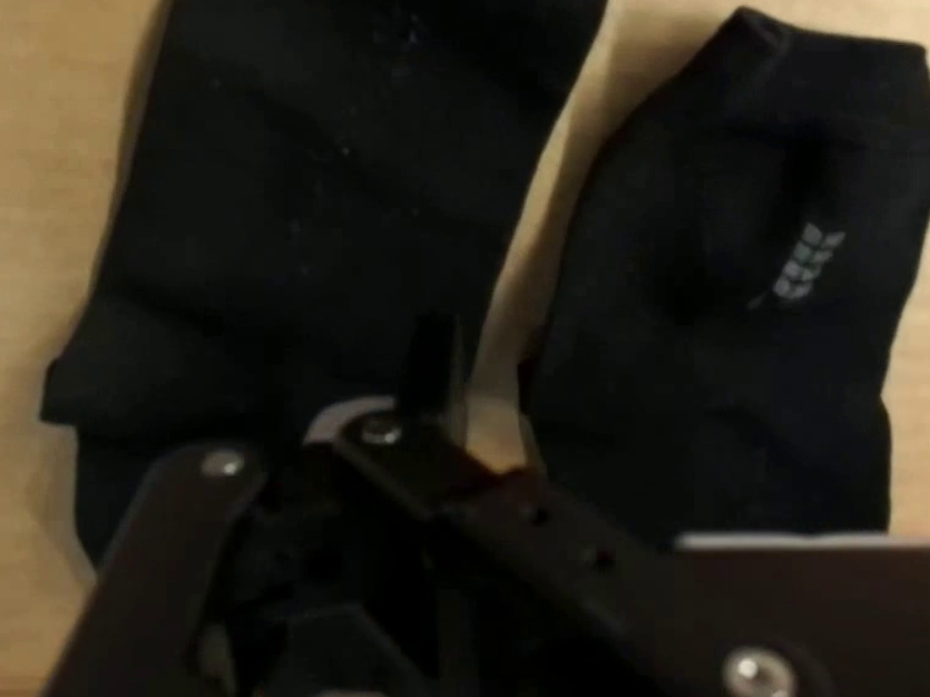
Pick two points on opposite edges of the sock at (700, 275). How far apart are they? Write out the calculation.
True size: about 7.6 cm
Opposite edges: (563, 252), (900, 310)
Apparent size = sqrt((900 - 563)^2 + (310 - 252)^2) = 342 px
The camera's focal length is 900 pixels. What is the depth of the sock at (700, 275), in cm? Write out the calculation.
Depth = focal length * true size / apparent size = 900 * 7.6 / 342 = 20.0 cm
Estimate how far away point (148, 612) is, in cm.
8.4
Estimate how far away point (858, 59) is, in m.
0.18
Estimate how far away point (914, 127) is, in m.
0.18
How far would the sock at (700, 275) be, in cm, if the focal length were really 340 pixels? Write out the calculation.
Depth = focal length * true size / apparent size = 340 * 7.6 / 342 = 7.6 cm
